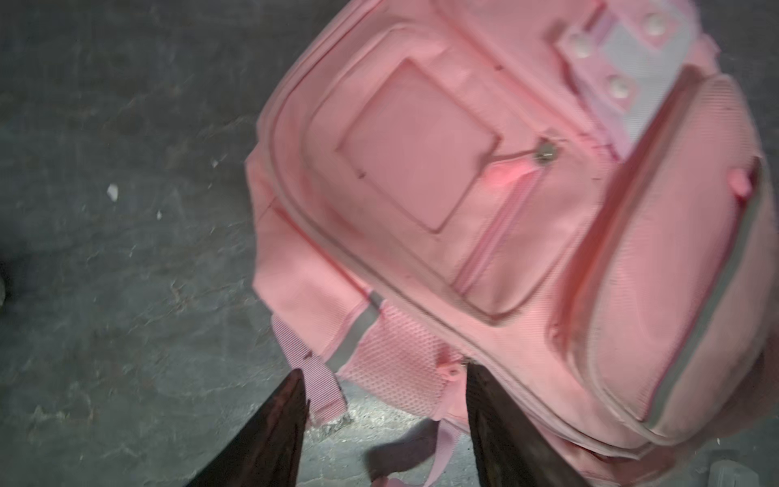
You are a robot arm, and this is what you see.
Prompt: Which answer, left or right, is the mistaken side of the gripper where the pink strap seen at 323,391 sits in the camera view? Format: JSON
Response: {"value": "right"}

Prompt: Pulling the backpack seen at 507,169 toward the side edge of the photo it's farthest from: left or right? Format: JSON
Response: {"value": "left"}

